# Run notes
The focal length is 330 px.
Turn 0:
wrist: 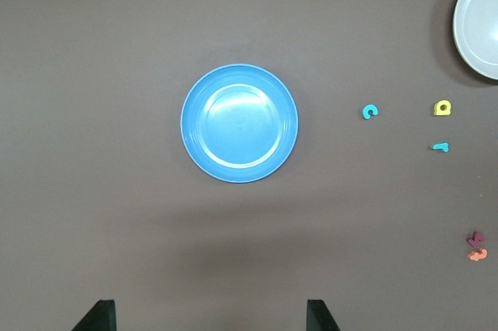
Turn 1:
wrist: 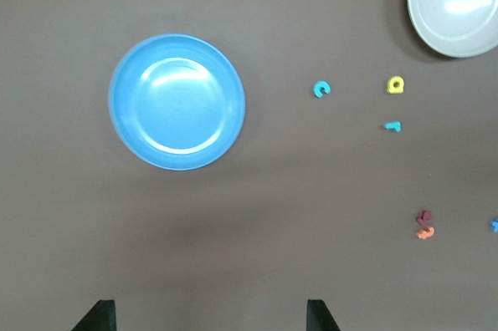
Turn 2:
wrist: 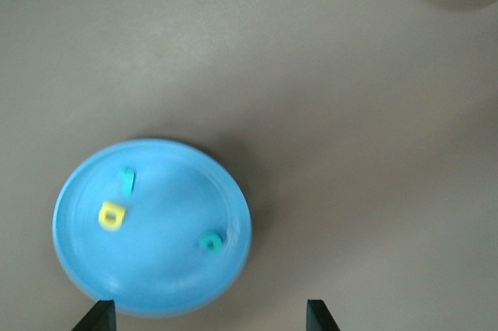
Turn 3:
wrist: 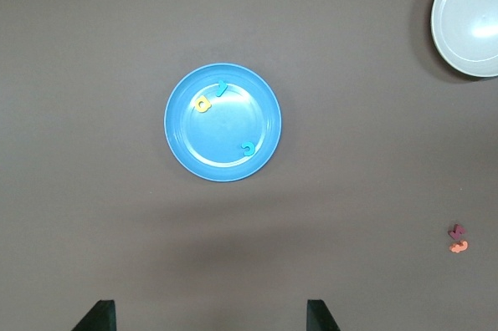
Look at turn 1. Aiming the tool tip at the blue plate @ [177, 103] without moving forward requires 7.4 centimetres left and 15.7 centimetres up.
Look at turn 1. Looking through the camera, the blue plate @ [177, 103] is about 49.7 centimetres away.
